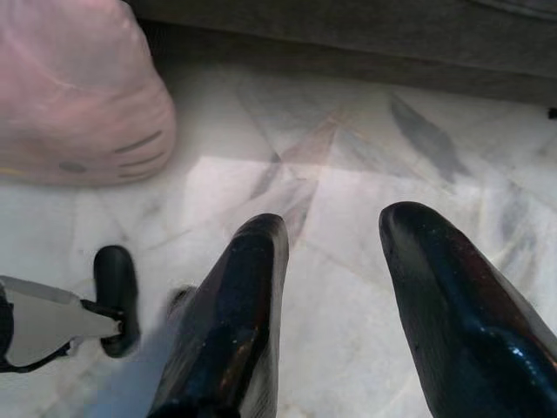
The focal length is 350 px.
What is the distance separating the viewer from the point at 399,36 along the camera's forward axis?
1.405 feet

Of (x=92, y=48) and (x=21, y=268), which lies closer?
(x=92, y=48)

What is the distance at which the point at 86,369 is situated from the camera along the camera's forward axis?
1.924ft

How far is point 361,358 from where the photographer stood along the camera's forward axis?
0.641 meters

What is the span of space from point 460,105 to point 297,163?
1.270 feet

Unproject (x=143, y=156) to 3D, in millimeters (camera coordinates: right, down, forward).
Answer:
(-222, -76, 571)

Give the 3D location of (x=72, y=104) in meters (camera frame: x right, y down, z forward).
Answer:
(-0.234, -0.112, 0.394)

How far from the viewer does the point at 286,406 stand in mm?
619

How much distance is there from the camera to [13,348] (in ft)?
1.066

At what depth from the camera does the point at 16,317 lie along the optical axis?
0.321 metres

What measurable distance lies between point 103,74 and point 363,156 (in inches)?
18.38

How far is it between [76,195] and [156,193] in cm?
13.4

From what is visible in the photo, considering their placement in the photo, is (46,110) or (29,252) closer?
(46,110)

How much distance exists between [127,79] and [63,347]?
0.314 meters

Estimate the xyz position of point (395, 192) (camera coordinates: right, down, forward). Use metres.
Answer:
(0.228, -0.019, 0.678)

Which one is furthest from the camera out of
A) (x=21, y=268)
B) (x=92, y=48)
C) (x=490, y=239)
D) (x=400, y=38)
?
(x=490, y=239)

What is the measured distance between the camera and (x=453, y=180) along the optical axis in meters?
0.704

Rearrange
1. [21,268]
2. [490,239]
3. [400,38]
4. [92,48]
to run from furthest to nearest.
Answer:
[490,239] > [21,268] > [400,38] > [92,48]

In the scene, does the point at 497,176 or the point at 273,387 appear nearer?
the point at 273,387

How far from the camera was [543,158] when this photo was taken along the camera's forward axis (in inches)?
29.78

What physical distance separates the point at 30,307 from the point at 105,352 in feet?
0.927

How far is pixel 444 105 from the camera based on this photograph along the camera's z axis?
73.0 centimetres

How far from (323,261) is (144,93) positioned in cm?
40.9
